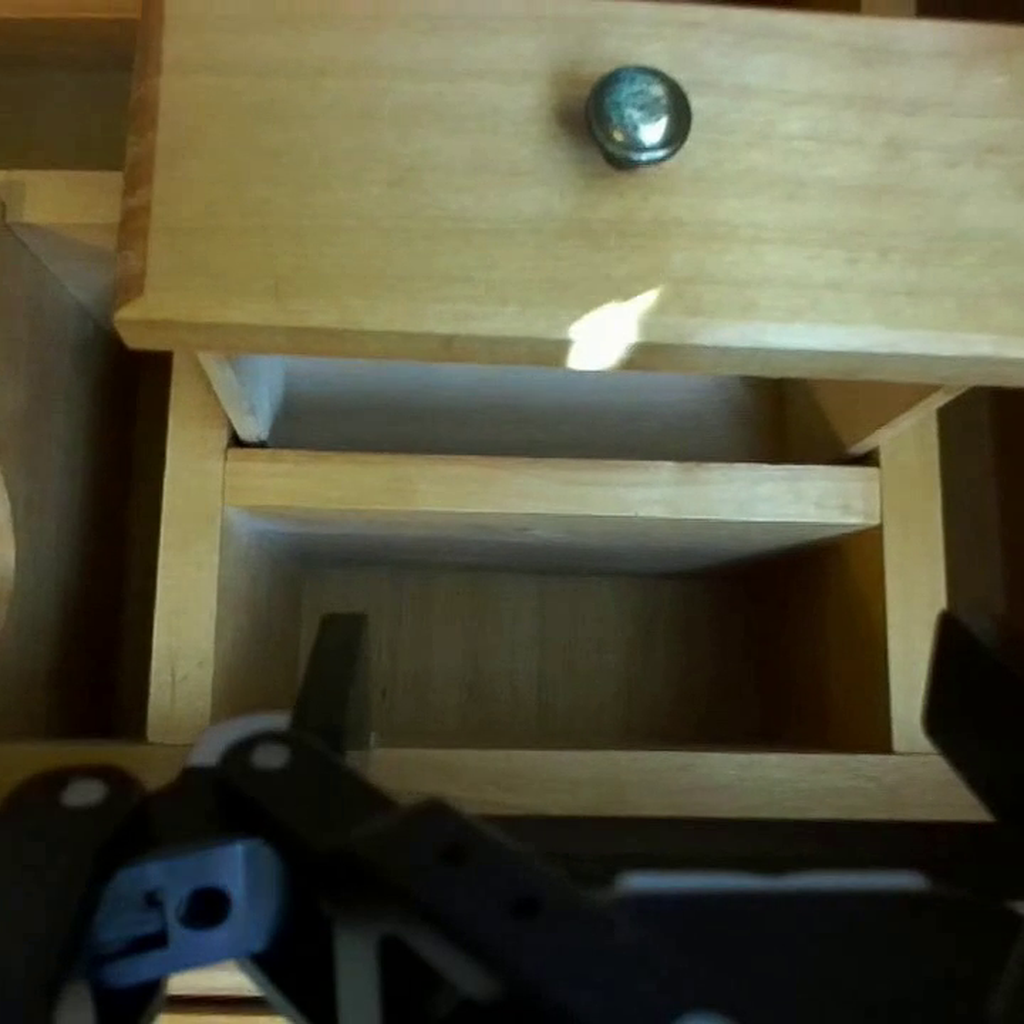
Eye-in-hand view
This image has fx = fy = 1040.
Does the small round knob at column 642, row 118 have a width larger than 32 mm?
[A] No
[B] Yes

[A]

